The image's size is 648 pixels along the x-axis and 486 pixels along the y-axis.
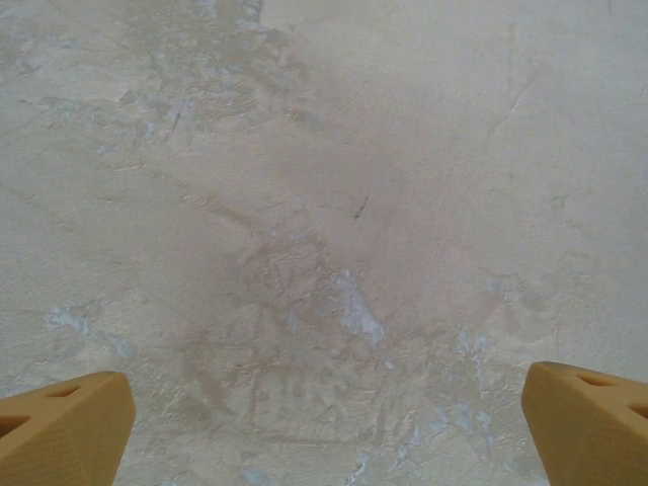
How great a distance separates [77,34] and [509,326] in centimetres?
26.0

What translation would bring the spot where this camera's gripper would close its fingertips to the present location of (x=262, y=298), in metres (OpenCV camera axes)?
(-0.026, -0.009, 0.081)

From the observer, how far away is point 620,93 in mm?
232

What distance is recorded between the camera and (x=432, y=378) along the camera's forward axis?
6.83 inches

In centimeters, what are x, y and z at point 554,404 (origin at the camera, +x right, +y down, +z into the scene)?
(4.9, 3.4, 8.1)

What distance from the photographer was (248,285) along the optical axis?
0.577ft

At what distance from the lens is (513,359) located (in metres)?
0.18

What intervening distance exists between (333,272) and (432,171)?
2.96 inches

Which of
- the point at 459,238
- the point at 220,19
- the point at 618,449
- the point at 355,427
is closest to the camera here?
the point at 618,449

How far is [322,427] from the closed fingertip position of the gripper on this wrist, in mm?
82

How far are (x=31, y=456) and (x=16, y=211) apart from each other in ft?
0.48

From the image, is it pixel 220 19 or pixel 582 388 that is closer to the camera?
pixel 582 388

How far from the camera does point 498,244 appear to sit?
0.640 feet

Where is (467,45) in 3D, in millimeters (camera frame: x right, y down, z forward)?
(86, -114, 229)

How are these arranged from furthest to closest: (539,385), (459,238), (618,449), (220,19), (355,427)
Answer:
(220,19) → (459,238) → (355,427) → (539,385) → (618,449)

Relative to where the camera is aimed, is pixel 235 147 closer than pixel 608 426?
No

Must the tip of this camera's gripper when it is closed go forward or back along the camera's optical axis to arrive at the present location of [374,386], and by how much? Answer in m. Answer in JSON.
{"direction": "forward", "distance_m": 0.076}

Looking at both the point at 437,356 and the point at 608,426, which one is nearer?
the point at 608,426

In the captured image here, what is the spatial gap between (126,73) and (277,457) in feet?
0.64

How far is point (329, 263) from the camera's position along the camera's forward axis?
183 millimetres

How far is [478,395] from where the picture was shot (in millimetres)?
174

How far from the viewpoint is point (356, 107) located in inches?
8.20

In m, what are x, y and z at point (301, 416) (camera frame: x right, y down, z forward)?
(-0.008, 0.073, 0.163)

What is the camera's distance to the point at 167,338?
16.6 cm

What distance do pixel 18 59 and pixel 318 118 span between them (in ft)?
0.50

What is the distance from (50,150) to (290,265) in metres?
0.12

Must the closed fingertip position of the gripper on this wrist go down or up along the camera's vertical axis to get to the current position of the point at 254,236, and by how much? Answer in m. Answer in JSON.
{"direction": "up", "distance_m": 0.036}
